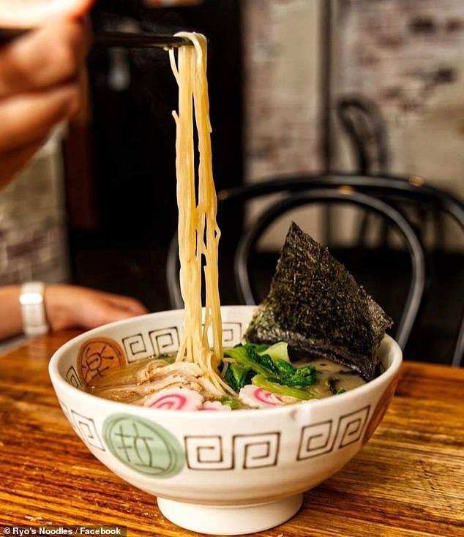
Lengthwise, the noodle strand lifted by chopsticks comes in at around 24.4 cm.
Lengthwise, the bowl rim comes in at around 19.6 cm.
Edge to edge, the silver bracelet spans 2.3 cm.
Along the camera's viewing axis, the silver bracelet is 100.2 cm out.
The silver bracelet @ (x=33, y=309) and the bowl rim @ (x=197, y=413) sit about 47.3 cm from each other.
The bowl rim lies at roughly 56.5 cm from the camera.
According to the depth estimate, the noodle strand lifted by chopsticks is 69.9 cm from the camera.
